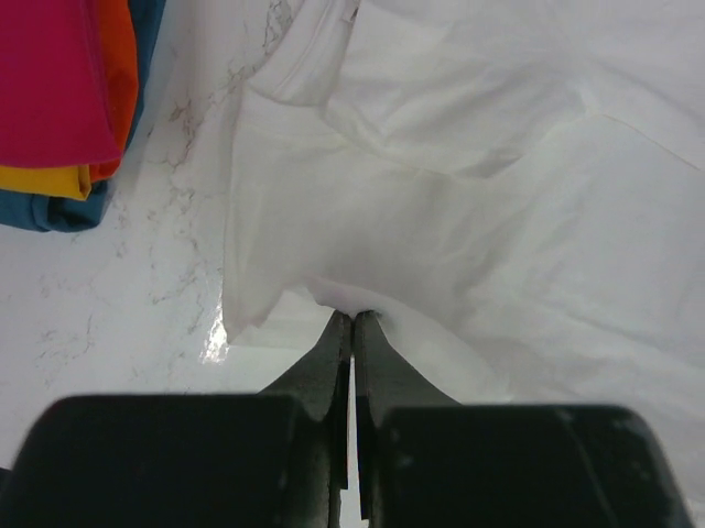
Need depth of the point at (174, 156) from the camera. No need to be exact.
0.29 m
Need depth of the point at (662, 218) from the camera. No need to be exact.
0.31 m
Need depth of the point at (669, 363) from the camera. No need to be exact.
0.32 m
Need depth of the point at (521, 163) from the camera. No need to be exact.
0.30 m
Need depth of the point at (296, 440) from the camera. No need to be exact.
0.04 m
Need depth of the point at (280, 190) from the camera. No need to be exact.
0.29 m
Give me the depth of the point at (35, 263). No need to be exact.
0.29 m
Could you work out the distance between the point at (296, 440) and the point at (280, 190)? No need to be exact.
0.27 m
